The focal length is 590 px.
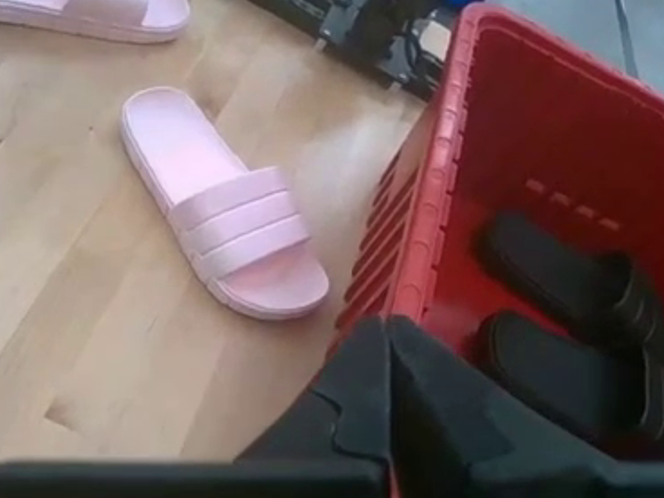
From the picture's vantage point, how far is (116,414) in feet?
1.330

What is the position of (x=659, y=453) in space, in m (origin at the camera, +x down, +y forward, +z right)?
(0.183, 0.524, 0.293)

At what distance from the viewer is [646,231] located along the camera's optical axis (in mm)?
654

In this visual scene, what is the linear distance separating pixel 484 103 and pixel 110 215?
367mm

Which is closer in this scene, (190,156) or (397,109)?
(190,156)

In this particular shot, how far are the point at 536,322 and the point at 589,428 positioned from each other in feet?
0.403

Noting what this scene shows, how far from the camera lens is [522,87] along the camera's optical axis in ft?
1.849

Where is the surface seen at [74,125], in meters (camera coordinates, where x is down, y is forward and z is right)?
(-0.110, 0.517, -0.228)

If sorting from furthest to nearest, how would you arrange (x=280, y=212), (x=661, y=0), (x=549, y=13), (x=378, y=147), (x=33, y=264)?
(x=661, y=0)
(x=549, y=13)
(x=378, y=147)
(x=280, y=212)
(x=33, y=264)

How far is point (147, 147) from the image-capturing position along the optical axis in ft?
1.667

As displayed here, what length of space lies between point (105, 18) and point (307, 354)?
376 mm

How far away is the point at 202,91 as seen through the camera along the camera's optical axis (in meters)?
0.609

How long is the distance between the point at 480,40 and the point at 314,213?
22.2cm

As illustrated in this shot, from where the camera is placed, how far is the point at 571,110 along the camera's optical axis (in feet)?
1.874

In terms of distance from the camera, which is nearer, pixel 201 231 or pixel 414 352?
pixel 414 352

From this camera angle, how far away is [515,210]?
2.208 ft

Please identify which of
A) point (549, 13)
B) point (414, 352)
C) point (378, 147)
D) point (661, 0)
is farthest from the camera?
point (661, 0)

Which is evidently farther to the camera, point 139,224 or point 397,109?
point 397,109

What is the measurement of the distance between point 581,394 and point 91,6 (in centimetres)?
58.4

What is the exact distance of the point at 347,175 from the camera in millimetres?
635

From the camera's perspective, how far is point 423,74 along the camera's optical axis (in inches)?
29.98

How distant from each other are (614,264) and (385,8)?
0.390 m

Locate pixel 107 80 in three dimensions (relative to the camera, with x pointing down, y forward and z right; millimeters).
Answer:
(-162, 561, -216)
